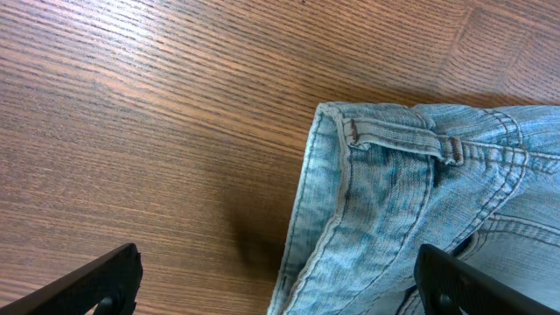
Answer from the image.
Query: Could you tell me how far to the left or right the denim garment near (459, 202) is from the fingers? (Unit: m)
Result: For the denim garment: 0.090 m to the right.
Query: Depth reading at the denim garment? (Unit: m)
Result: Looks like 0.141 m.
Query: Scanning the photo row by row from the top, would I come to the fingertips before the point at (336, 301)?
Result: Yes.
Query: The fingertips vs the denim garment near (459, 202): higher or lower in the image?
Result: In the image, the fingertips appear lower than the denim garment near (459, 202).
